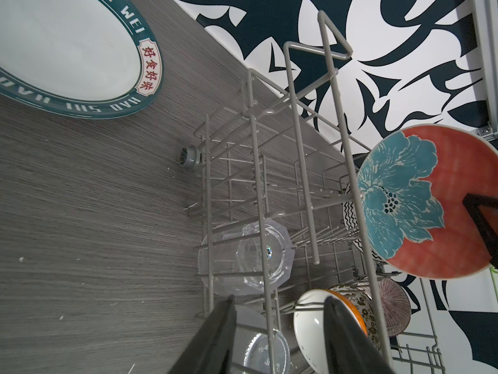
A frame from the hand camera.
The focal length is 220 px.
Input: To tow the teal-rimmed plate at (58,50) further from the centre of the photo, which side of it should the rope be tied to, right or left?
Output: Left.
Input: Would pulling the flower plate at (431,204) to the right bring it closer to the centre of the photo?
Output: No.
